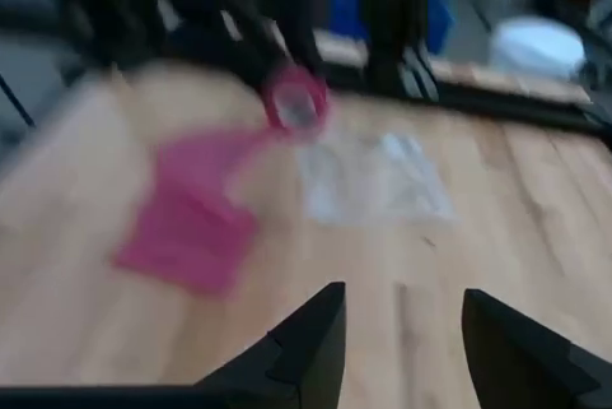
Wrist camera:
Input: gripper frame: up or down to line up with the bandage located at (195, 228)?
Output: Down
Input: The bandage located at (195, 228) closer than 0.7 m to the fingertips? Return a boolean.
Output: True
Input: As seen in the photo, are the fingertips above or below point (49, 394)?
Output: Above
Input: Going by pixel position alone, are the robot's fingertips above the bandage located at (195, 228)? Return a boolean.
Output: False
